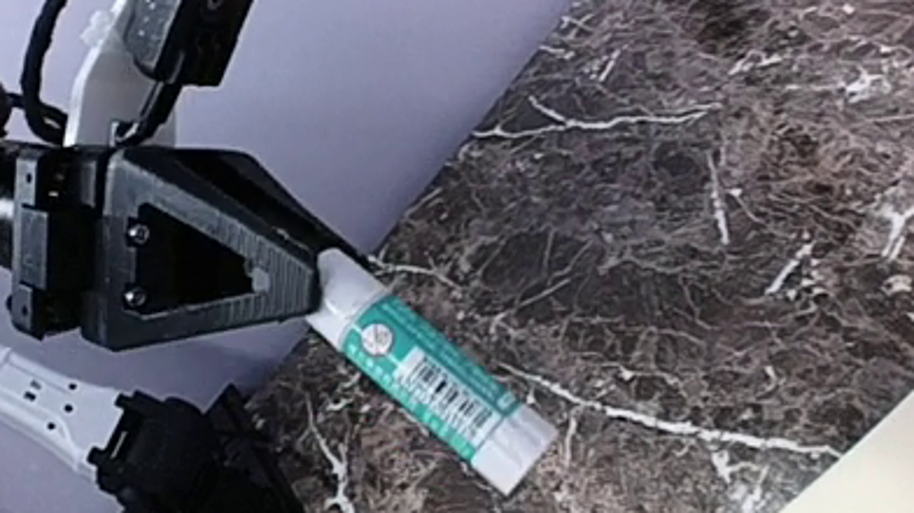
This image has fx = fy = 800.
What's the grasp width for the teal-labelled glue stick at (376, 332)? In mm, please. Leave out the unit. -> 22
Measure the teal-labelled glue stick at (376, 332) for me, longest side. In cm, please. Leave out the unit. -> 7.8
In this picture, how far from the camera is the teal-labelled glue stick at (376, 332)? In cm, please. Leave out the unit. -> 22.4
